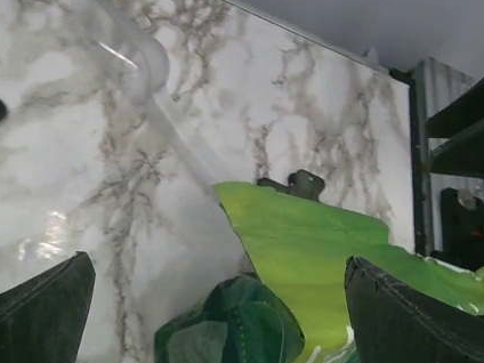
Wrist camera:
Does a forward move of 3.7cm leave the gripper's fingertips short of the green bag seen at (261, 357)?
No.
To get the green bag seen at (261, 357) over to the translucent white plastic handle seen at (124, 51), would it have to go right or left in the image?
Left.
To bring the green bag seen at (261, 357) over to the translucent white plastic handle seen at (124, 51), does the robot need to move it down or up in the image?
Up.
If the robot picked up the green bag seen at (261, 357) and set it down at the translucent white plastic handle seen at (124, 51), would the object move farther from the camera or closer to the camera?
Farther.
